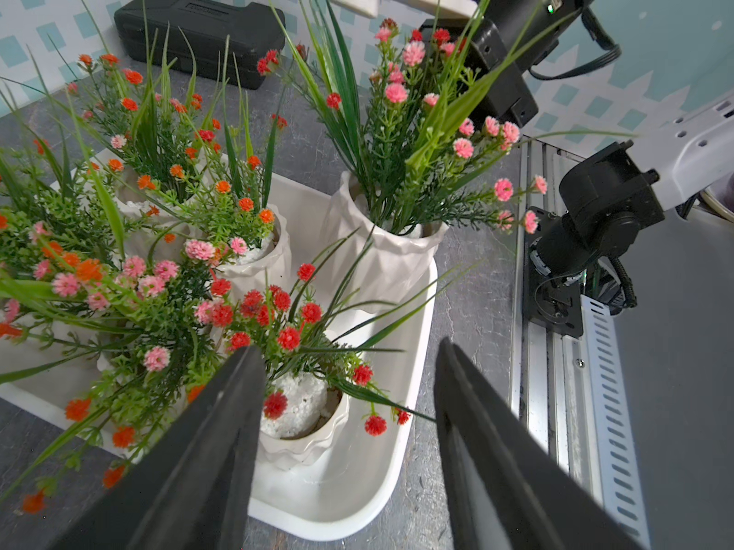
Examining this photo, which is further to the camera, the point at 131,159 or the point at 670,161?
the point at 670,161

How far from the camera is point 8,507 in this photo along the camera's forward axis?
0.654 feet

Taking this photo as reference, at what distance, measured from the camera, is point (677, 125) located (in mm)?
305

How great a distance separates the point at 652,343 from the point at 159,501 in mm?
570

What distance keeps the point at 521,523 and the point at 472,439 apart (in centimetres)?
1.8

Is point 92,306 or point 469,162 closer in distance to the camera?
point 92,306

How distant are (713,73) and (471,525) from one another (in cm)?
78.4

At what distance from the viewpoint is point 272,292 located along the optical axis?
0.619 ft

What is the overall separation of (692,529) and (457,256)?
1.076ft

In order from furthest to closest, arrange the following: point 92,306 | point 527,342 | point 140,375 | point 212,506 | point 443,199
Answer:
point 527,342 > point 443,199 > point 140,375 > point 92,306 > point 212,506

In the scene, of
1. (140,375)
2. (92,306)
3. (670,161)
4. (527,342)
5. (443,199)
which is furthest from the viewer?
(527,342)

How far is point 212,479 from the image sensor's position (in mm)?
63

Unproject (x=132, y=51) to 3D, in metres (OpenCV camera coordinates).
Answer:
(-0.415, -0.371, 0.507)

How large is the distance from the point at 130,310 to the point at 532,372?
0.38 metres

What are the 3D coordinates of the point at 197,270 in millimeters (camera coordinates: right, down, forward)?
(-109, -3, 190)

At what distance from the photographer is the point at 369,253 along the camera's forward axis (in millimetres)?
243

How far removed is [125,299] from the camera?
14.6cm

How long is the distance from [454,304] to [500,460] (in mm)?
345

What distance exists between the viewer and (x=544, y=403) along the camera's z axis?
13.72 inches

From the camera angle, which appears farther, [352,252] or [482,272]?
[482,272]

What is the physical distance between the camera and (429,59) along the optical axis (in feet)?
0.62

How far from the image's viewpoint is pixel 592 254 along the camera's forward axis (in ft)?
1.19

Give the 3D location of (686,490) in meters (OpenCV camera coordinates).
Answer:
(0.312, 0.197, 0.327)
